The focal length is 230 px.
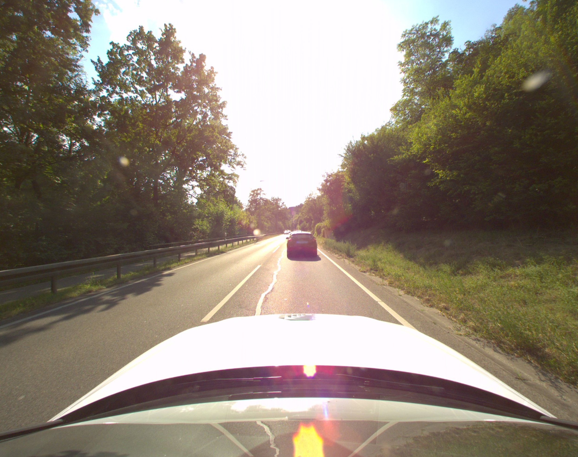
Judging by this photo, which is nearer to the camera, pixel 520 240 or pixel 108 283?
pixel 520 240

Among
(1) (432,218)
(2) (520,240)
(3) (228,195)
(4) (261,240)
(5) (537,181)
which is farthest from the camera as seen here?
(3) (228,195)

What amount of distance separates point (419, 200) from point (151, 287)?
10.8 meters

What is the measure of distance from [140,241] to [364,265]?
1266 cm

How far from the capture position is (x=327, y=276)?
742cm

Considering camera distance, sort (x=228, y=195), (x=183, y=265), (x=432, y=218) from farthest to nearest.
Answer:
(x=228, y=195), (x=432, y=218), (x=183, y=265)

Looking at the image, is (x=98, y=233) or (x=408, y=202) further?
(x=98, y=233)

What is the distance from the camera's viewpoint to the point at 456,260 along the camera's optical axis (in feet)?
22.3

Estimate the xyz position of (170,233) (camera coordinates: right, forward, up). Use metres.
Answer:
(-8.54, 16.54, -0.36)

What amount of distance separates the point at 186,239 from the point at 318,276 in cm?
1479

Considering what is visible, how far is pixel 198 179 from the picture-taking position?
54.7 feet

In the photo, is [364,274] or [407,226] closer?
[364,274]

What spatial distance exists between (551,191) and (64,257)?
1682 centimetres

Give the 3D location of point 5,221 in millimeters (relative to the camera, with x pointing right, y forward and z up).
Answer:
(-9154, 7501, 235)

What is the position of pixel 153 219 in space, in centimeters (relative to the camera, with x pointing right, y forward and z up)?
(-926, 1559, 57)

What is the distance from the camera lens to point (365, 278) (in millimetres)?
6951

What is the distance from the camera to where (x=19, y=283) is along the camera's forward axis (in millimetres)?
4866

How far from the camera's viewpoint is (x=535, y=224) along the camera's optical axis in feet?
22.5

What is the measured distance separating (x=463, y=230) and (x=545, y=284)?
4575 millimetres

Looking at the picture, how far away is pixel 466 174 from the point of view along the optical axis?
7.45m

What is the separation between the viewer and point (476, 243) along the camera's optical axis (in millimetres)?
7051

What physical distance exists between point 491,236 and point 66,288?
12.3 m

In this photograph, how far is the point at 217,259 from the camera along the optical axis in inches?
491
